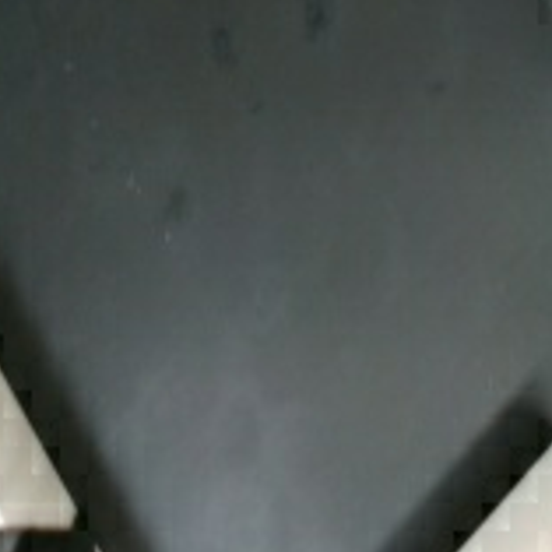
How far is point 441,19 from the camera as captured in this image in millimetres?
180

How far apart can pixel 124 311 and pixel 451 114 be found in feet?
0.39

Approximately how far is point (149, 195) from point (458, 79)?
0.11m

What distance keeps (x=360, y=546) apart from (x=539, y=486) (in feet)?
0.22

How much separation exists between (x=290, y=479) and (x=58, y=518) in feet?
0.27

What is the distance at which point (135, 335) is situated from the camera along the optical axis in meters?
0.20

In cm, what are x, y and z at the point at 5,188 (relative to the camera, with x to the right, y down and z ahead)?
(-8.9, -1.6, 18.7)

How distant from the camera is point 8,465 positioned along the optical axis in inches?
7.26

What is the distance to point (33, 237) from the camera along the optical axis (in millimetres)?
190

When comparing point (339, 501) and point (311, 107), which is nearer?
point (311, 107)

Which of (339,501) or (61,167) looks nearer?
(61,167)

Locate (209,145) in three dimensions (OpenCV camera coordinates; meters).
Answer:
(-0.022, -0.024, 0.185)

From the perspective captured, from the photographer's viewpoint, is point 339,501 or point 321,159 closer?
point 321,159

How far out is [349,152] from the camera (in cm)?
18.7

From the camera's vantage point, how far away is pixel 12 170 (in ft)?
0.61

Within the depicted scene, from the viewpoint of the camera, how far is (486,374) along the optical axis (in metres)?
0.20

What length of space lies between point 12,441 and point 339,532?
117 mm

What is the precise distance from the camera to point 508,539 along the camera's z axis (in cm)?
19.8

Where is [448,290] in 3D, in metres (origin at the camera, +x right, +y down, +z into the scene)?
(0.061, 0.003, 0.196)

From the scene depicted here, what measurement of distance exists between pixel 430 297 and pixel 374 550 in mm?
60

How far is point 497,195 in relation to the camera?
19.0cm
